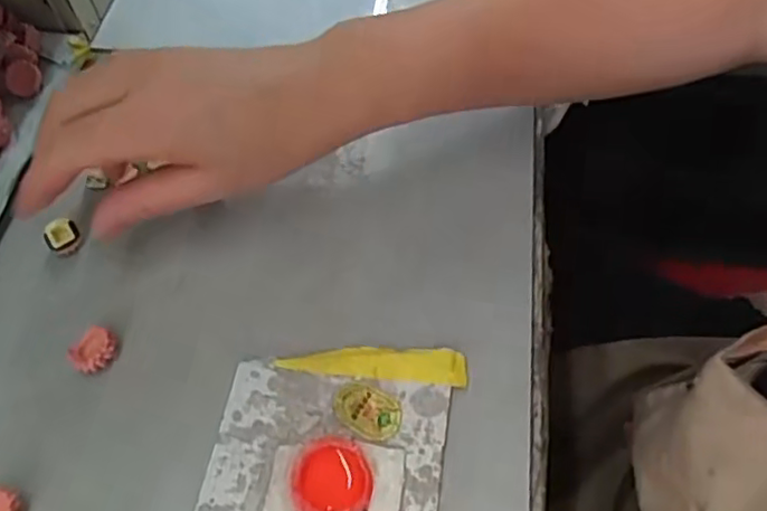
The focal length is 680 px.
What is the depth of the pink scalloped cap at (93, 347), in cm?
29.9
